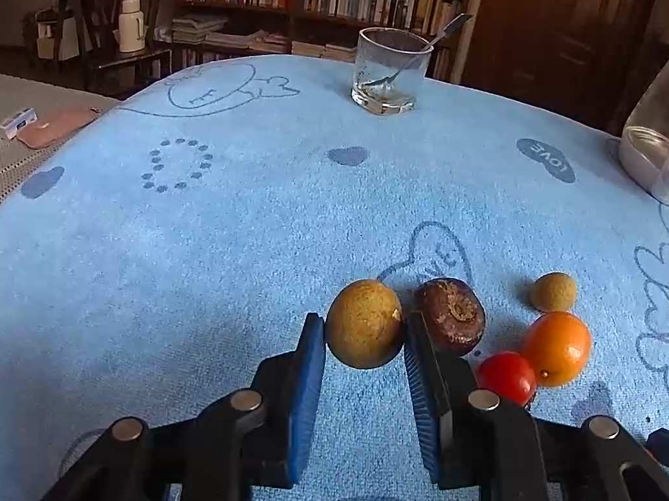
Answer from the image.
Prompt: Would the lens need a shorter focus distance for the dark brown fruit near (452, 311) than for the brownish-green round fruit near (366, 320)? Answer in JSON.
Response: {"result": "no"}

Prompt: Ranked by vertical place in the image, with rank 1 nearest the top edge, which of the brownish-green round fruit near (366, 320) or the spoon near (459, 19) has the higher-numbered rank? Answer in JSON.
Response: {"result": "the brownish-green round fruit"}

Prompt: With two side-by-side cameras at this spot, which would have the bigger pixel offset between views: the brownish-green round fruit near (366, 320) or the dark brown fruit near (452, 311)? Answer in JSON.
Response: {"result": "the brownish-green round fruit"}

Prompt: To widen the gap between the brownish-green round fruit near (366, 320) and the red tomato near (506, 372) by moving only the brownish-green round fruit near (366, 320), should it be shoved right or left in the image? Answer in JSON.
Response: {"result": "left"}

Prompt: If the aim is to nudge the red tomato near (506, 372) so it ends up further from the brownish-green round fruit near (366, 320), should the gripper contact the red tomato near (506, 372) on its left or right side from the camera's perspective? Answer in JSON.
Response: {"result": "left"}

